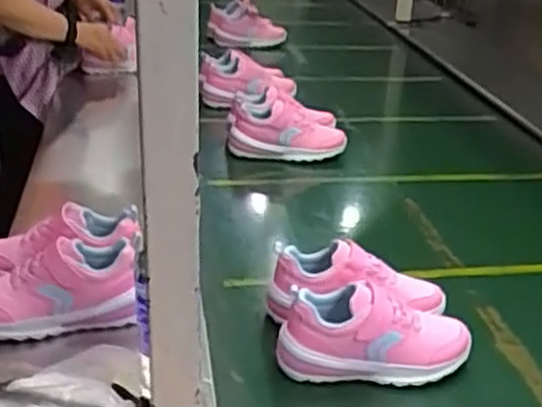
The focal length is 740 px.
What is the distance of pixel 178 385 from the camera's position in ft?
1.999

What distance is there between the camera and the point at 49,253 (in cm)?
87.0

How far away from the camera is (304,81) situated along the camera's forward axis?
6.347 feet

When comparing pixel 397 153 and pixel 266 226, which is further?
pixel 397 153

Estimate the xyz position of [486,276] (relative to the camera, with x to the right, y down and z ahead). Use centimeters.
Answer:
(31.3, 10.7, 107.3)

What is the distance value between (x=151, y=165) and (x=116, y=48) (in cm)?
134.8

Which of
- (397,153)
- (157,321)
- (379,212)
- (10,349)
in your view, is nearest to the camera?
(157,321)

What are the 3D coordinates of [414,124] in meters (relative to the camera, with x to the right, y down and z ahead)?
(0.311, -0.170, 1.612)

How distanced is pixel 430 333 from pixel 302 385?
0.521 ft

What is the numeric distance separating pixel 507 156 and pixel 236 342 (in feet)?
2.687

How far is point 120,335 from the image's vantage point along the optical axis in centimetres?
89.2

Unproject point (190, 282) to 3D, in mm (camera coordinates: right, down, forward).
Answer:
(-62, 60, 565)

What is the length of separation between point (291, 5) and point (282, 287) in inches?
75.10

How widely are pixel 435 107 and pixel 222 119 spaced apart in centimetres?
57.7

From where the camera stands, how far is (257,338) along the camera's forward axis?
0.942 m

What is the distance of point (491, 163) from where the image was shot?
155.2 centimetres

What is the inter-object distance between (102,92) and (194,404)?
1318 millimetres

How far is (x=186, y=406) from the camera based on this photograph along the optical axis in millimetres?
620

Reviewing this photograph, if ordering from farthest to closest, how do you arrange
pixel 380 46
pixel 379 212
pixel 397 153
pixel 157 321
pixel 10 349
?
1. pixel 380 46
2. pixel 397 153
3. pixel 379 212
4. pixel 10 349
5. pixel 157 321

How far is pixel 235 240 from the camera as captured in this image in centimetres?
113.5

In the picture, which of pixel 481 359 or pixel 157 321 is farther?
pixel 481 359

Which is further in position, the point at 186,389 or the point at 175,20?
the point at 186,389

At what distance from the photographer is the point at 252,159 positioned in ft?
4.679
